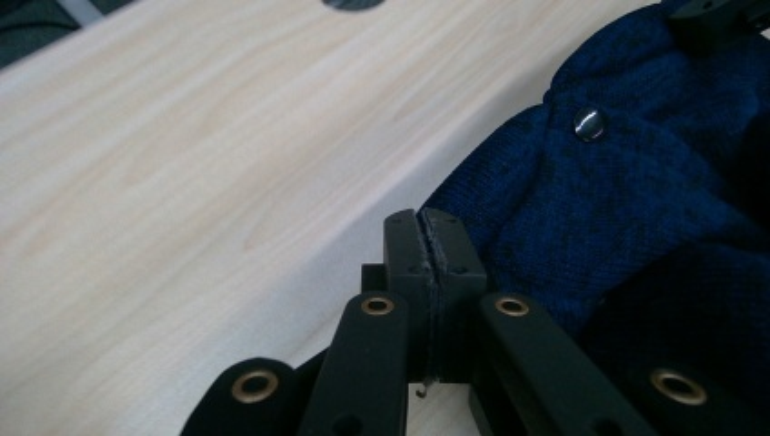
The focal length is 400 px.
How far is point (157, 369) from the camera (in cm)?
15.8
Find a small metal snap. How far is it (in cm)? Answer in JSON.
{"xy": [589, 124], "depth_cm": 13.0}
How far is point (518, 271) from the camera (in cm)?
11.8
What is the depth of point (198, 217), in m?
0.186
